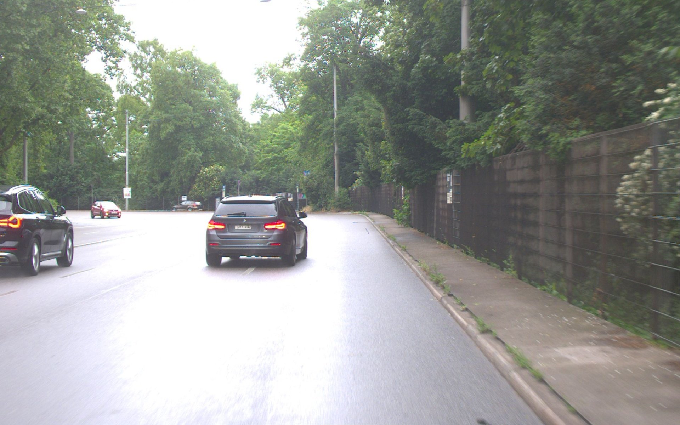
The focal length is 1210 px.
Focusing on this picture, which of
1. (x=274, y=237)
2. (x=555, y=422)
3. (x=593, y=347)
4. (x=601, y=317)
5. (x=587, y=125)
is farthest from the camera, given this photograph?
(x=274, y=237)

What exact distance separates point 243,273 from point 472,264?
4205mm

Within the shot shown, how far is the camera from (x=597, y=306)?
49.8ft

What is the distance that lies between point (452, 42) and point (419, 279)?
13641 millimetres

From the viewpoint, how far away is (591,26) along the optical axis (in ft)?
52.1

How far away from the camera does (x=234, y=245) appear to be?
23326mm

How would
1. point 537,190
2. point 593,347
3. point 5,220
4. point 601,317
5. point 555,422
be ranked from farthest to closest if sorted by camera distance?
1. point 5,220
2. point 537,190
3. point 601,317
4. point 593,347
5. point 555,422

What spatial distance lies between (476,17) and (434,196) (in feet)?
31.3

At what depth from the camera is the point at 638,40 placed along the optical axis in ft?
47.9

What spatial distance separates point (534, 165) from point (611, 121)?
3224mm

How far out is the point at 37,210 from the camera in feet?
72.9

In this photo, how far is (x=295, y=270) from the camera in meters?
23.1

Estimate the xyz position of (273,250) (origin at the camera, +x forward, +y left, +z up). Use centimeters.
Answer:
(2342, 124, -82)

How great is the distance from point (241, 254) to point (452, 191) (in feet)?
31.3

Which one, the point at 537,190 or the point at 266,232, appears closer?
the point at 537,190

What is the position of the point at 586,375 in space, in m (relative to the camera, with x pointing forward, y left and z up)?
(9.05, -1.85, -1.24)

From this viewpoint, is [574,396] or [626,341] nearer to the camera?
[574,396]

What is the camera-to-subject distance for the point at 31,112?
74791 millimetres

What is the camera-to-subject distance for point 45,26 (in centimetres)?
6761

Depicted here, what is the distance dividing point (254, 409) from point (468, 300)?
7049 millimetres

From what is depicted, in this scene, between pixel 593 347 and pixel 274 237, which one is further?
pixel 274 237

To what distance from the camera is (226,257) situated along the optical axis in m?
24.5

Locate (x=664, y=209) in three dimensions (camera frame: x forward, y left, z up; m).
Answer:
(10.49, -2.83, -0.01)
